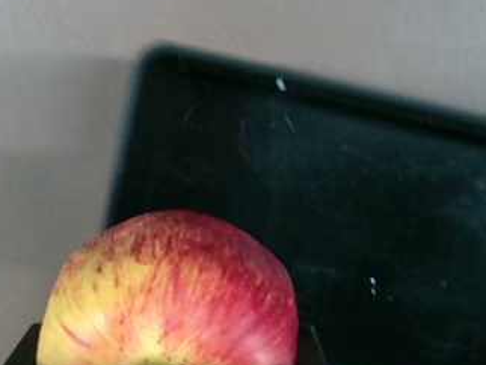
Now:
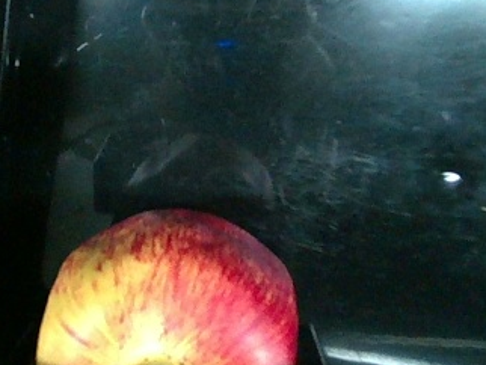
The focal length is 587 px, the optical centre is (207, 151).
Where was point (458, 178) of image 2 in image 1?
[375, 281]
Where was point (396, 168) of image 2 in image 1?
[344, 275]
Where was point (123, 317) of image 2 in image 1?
moved
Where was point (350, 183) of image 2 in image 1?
[321, 282]
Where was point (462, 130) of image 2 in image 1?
[378, 258]
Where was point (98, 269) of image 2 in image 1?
moved
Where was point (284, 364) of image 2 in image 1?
out of view
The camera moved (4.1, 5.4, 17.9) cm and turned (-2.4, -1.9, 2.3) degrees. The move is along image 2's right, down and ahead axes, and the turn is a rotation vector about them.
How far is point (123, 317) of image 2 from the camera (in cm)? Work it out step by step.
In image 1: it moved, so can't triangulate
Depth by eye ~ 12.6 cm
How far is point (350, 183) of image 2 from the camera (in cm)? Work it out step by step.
In image 1: (321, 282)
Lens distortion: small
Without the rotation = (321, 282) rotated by (2.4, 1.9, -2.3) degrees = (345, 252)
Disparity in y = 252 - 183 = 69 px
Pixels from centre = 252 - 151 = 101 px
Depth = (focal length * move down - pixels from centre * move ahead) / disparity = (587 * 5.4 - 101 * 17.9) / 69 = (3169.8 - 1807.9) / 69 = 1361.9 / 69 = 19.7 cm
